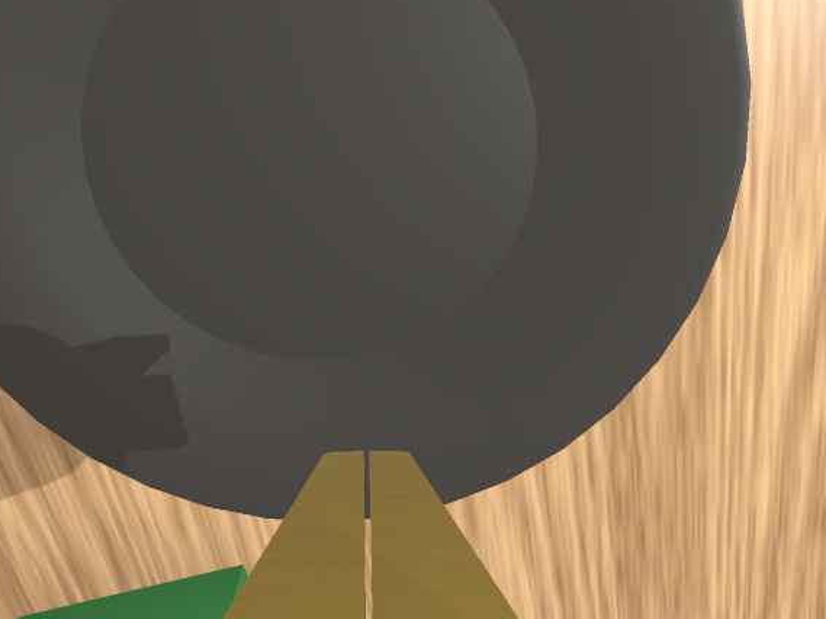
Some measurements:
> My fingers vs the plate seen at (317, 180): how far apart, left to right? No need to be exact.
left 13 millimeters
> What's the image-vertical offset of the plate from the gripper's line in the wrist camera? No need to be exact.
up 27 millimeters
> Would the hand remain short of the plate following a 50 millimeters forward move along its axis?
yes
